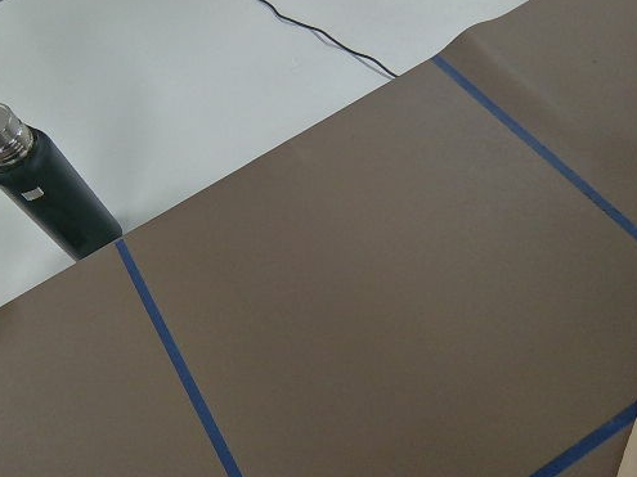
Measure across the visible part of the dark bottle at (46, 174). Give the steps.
Actual size ≈ 6.5 cm
Edge pixels: (17, 203), (64, 157)
Size in the image = √((64 − 17)² + (203 − 157)²) = 66 px
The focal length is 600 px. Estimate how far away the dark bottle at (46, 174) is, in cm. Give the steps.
Distance = focal length × actual size / size in the image = 600 × 6.5 / 66 = 59.1 cm
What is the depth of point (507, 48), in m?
0.66
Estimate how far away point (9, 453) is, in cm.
52.9
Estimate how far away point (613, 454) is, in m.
0.44
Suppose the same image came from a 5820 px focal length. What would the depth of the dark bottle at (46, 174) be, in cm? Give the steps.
Distance = focal length × actual size / size in the image = 5820 × 6.5 / 66 = 573.2 cm
